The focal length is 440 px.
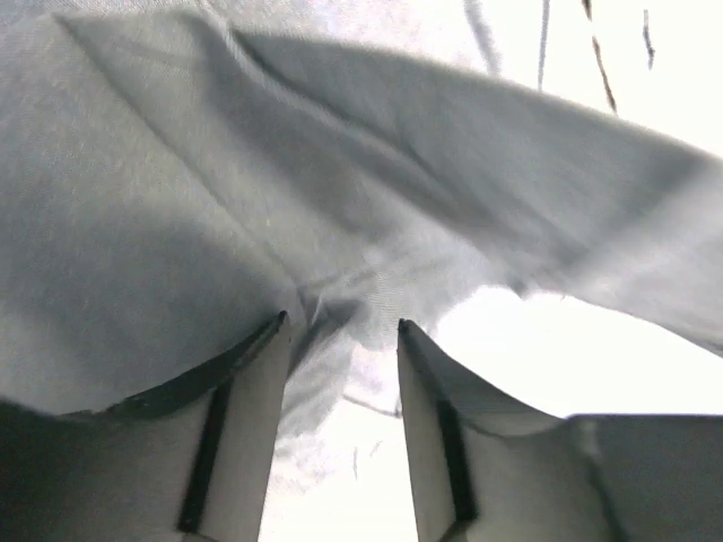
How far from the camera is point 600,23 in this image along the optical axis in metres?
0.291

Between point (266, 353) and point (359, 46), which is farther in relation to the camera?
point (359, 46)

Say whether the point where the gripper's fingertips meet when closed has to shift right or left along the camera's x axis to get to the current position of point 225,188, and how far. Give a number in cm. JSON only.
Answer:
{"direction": "left", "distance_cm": 3.2}

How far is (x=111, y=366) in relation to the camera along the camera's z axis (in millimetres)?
109

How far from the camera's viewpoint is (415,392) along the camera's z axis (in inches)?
4.20

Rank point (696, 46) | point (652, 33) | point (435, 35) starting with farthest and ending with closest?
point (696, 46) → point (652, 33) → point (435, 35)

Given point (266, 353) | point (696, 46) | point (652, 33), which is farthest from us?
point (696, 46)

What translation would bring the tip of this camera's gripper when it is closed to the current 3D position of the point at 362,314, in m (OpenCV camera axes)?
(0.007, -0.001, 0.036)

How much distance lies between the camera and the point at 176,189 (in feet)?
0.367

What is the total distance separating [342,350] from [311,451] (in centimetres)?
5.5

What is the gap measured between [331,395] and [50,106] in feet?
0.475

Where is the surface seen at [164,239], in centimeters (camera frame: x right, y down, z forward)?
(-5.0, -0.9, 11.2)

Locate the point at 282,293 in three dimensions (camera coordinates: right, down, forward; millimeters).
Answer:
(-27, 7, 154)

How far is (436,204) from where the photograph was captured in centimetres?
20.4

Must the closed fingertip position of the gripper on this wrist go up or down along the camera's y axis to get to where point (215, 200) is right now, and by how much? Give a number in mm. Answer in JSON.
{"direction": "up", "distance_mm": 38}

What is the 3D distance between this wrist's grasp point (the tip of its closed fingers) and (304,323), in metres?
0.022

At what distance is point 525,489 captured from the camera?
0.151ft

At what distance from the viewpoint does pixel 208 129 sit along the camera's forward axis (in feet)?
0.370

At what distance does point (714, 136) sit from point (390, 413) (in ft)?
2.155

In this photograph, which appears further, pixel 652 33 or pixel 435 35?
pixel 652 33

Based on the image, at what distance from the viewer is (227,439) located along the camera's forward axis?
3.33 inches

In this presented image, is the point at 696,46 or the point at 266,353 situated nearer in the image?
the point at 266,353

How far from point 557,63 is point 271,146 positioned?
21.0cm

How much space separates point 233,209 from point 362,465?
0.640ft

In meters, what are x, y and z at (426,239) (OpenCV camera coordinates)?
(0.031, -0.016, 0.207)

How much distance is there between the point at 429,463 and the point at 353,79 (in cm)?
11.7

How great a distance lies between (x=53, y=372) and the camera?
0.098 metres
